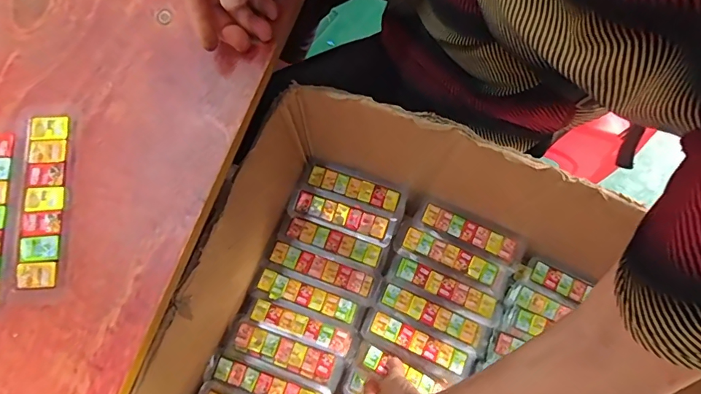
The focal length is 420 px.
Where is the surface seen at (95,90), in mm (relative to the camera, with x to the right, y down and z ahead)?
(-189, -79, 305)

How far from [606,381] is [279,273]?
1.192 feet

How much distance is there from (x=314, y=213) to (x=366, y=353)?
0.186 m

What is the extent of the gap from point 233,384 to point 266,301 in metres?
0.102

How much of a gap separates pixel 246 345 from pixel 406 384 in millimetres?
195

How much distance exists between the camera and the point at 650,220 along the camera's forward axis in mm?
242

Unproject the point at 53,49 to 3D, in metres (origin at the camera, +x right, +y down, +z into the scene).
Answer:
(-0.225, -0.111, 0.311)

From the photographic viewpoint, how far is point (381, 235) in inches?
21.04

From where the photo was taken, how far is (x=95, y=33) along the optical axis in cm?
31.5

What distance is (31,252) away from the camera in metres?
0.272

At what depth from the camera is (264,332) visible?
0.495 m

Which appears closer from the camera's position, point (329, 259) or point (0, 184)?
point (0, 184)

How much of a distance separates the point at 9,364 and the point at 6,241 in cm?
8.1

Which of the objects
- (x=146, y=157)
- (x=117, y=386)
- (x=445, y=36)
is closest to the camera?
(x=117, y=386)

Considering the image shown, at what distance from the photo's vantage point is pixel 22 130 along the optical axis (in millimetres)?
292

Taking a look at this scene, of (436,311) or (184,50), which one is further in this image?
(436,311)

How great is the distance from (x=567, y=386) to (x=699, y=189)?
6.05 inches

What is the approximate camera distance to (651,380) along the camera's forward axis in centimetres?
23.7

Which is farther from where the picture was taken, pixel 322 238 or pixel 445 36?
pixel 322 238

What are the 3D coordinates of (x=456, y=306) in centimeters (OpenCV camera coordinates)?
(13.1, 13.5, 51.4)

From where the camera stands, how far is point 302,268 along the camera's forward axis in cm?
52.2

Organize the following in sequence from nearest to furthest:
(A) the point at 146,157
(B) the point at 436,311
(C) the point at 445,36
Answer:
(A) the point at 146,157 < (C) the point at 445,36 < (B) the point at 436,311

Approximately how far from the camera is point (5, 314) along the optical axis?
268mm
